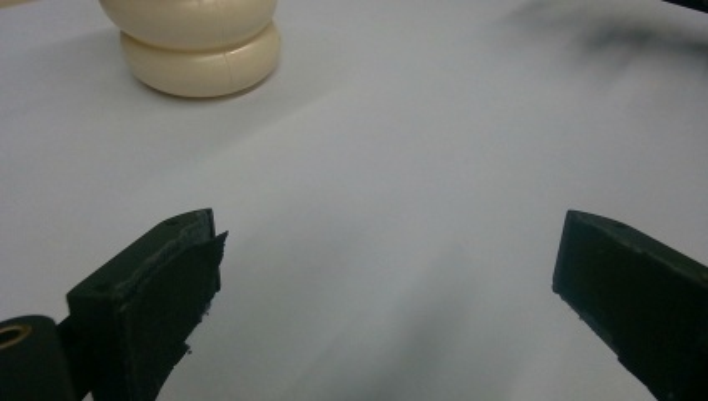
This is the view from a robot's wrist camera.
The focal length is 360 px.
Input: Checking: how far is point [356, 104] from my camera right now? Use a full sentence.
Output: The estimated depth of point [356, 104] from the camera is 254 mm.
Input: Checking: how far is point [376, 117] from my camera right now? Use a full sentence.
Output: The estimated depth of point [376, 117] from the camera is 247 mm.
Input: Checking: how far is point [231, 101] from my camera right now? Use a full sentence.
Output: The estimated depth of point [231, 101] from the camera is 241 mm.
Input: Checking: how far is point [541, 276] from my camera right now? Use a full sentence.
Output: The estimated depth of point [541, 276] from the camera is 178 mm.
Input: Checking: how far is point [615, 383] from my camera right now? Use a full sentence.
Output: The estimated depth of point [615, 383] from the camera is 147 mm.
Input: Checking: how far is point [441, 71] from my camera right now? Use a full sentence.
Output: The estimated depth of point [441, 71] from the camera is 297 mm.
